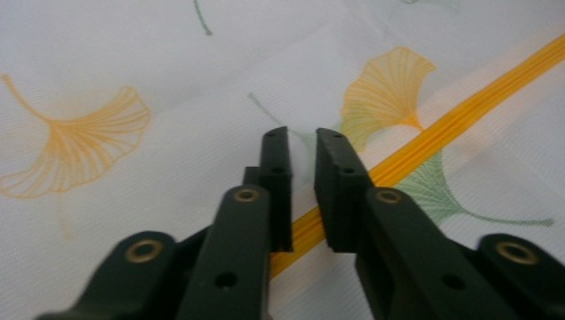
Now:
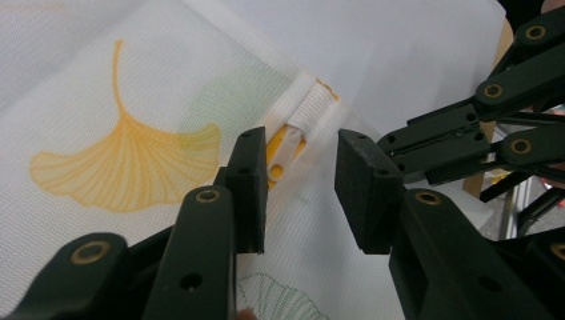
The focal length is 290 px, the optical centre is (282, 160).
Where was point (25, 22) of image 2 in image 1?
out of view
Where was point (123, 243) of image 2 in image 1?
on the gripper
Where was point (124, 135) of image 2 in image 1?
moved
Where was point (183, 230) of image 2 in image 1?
on the gripper
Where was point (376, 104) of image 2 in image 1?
out of view
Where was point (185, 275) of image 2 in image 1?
on the gripper
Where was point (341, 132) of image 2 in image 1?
on the gripper
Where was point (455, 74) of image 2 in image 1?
out of view
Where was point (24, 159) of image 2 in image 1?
out of view
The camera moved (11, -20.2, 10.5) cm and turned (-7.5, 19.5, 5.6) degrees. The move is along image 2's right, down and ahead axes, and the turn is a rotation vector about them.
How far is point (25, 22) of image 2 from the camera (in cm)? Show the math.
In image 1: out of view, so can't triangulate
Depth by eye ≈ 9.4 cm
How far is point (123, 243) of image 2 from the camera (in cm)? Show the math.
In image 1: it moves with the camera, so can't triangulate
Depth by eye ≈ 5.4 cm
